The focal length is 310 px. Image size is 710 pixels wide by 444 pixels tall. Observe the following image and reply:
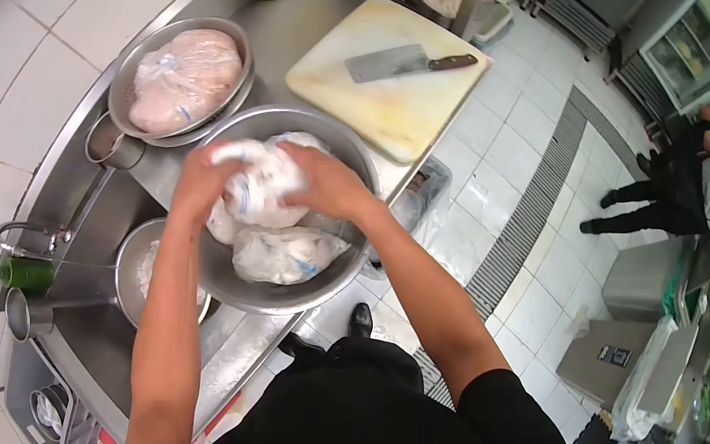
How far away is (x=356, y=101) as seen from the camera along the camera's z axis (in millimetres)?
615

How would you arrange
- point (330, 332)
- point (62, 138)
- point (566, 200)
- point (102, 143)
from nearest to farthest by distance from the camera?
point (62, 138)
point (102, 143)
point (330, 332)
point (566, 200)

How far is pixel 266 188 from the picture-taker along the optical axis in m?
0.431

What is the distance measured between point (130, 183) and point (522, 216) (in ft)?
5.711

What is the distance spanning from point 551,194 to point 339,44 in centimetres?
152.4

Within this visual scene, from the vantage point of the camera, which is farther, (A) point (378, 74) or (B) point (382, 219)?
(A) point (378, 74)

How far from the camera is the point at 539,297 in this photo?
56.13 inches

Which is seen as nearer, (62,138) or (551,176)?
(62,138)

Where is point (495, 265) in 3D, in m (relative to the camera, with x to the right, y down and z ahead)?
(0.719, 0.204, 1.465)

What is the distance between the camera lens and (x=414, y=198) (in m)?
1.190

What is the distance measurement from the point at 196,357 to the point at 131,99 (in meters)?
0.596

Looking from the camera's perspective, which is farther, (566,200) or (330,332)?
(566,200)

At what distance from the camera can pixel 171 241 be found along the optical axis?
0.326 metres

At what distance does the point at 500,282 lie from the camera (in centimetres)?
147.3

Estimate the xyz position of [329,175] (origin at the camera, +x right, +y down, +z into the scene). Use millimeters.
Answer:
(-34, -63, 418)

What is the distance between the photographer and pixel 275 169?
1.394 feet

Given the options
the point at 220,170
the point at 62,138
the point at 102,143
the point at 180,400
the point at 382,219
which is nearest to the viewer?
the point at 180,400

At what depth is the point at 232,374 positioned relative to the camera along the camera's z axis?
549 mm

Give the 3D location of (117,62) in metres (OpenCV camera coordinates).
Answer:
(-0.548, -0.410, 0.520)

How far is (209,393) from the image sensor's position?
53.1 cm

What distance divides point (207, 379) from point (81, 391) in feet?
1.495

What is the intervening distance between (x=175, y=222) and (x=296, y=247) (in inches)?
8.58

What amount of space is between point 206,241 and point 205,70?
0.343 m
